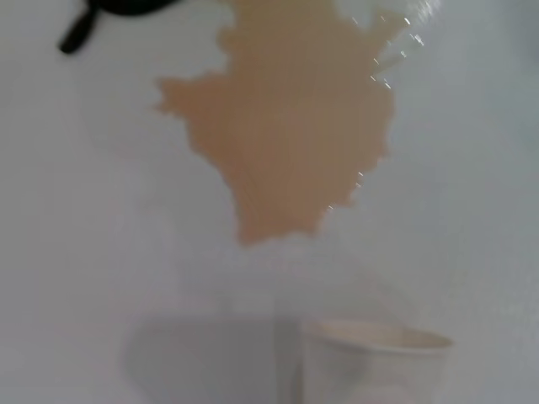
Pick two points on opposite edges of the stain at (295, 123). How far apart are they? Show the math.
Physical size ≈ 15.5 cm
Endpoints: (162, 103), (385, 137)
Apparent size = sqrt((385 - 162)^2 + (137 - 103)^2) = 226 px
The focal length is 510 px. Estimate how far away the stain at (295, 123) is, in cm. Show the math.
Distance = focal length * physical size / apparent size = 510 * 15.5 / 226 = 35.0 cm
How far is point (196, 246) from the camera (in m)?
0.34
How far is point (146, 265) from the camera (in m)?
0.34
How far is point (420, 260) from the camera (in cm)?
30.6
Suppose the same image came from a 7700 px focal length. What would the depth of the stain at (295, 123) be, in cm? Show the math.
Distance = focal length * physical size / apparent size = 7700 * 15.5 / 226 = 528.1 cm
